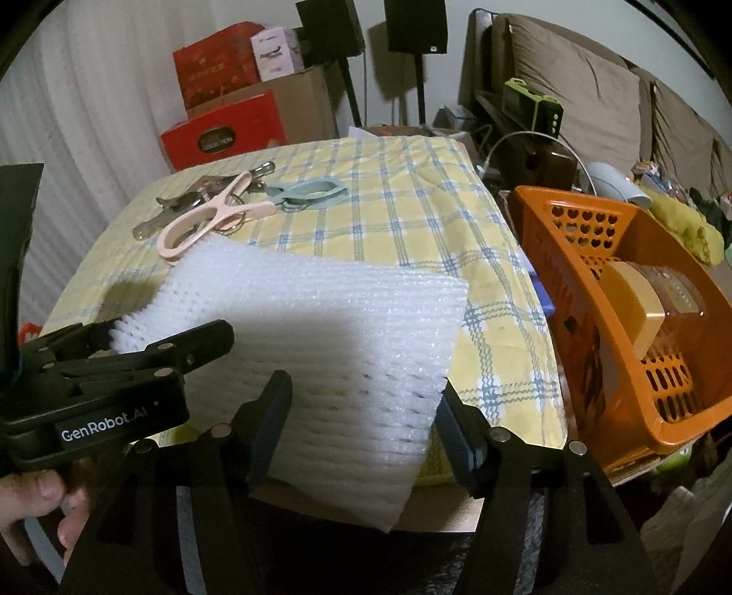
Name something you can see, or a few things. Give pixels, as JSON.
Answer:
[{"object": "orange plastic basket", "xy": [641, 321]}]

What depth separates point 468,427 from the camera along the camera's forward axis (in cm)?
7.7

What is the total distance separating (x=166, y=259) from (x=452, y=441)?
25.9 cm

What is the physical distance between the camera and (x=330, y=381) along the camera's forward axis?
0.121 meters

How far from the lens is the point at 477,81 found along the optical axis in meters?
0.711

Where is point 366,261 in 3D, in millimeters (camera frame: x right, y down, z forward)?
(5, -28, 188)

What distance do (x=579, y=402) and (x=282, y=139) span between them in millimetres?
793

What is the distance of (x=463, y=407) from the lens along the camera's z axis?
8.9cm

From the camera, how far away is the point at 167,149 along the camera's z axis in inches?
21.61

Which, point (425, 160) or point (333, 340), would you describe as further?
point (425, 160)

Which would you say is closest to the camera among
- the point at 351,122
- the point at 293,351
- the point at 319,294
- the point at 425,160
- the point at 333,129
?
the point at 293,351

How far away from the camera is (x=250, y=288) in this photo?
16.6 centimetres

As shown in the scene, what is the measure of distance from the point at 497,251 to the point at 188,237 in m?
0.276

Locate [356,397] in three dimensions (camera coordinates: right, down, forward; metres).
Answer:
(-0.001, 0.040, 0.114)

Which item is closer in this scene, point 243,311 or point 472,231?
point 243,311

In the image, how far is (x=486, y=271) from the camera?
0.161 metres

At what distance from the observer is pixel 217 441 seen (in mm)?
65

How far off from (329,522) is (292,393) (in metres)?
0.064
